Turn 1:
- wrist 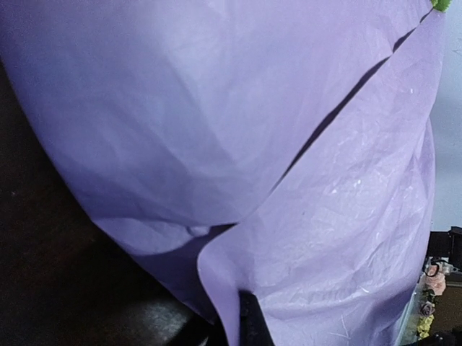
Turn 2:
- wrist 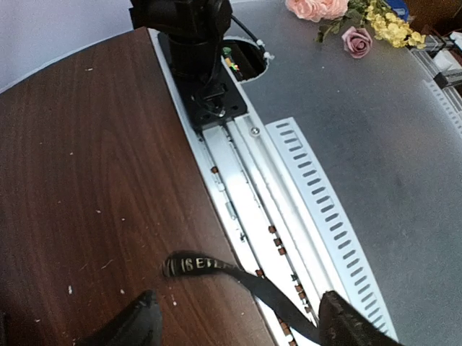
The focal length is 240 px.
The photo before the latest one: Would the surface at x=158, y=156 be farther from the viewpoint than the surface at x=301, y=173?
No.
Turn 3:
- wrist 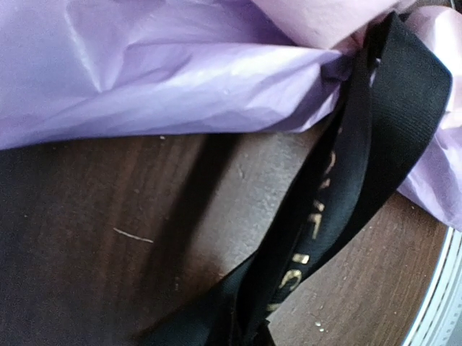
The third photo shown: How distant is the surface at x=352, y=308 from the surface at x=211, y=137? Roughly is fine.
Around 14 centimeters.
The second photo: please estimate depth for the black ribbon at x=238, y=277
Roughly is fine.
The black ribbon at x=238, y=277 sits about 22 centimeters away.
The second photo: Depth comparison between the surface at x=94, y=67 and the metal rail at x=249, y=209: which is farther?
I'd go with the surface at x=94, y=67.
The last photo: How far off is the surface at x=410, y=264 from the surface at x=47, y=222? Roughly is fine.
About 23 centimeters, straight-line.
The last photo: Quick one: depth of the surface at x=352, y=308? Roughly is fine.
Somewhere near 13 centimeters.
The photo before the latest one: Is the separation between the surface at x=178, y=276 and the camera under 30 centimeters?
Yes.
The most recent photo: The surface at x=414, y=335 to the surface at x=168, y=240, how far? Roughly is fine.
~24 centimeters
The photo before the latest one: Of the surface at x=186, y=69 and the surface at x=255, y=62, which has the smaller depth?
The surface at x=186, y=69 sits closer.
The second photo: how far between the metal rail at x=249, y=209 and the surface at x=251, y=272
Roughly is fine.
6 centimeters
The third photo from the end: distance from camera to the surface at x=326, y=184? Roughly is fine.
About 11 centimeters from the camera.
